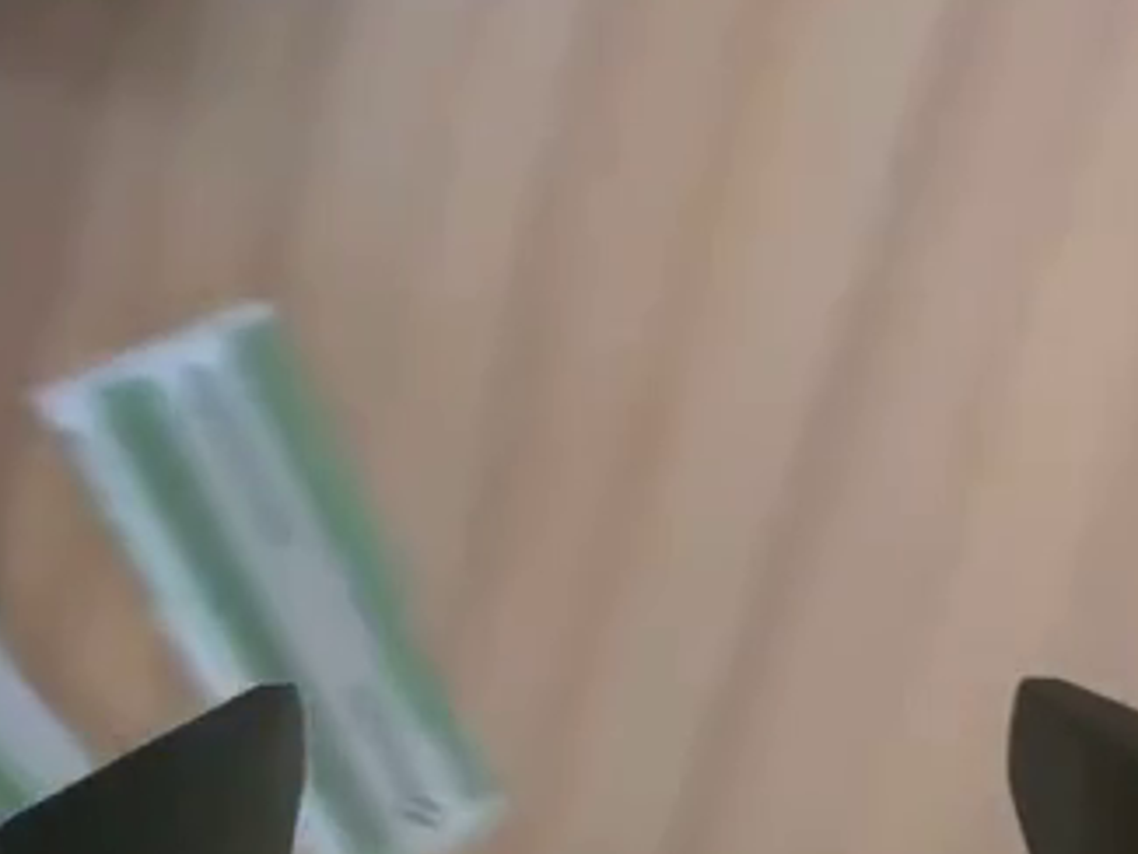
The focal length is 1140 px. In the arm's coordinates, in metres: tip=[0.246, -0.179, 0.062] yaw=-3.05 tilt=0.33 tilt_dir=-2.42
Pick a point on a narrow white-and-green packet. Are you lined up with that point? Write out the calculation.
Narrow white-and-green packet: at (204, 456)
Where the gripper would land: (499, 570)
Gap right in the image: about -0.044 m
Gap up in the image: about 0.020 m
Image right, in the arm's axes = (cos(yaw), sin(yaw)) = (cos(-3.05), sin(-3.05)) = (-0.996, -0.091)
Image up, in the arm's axes = (-sin(yaw), cos(yaw)) = (0.091, -0.996)
Move = gap right * image right + gap up * image up = -0.044 * (-0.996, -0.091) + 0.020 * (0.091, -0.996) = (0.046, -0.016) m
Target = tip + move = (0.246, -0.179) + (0.046, -0.016) = (0.292, -0.195) m
Length of the move = sqrt(0.046^2 + (-0.016)^2) = 0.049 m
Lined up (within 0.02 m)? 0.049 >= 0.02, so no
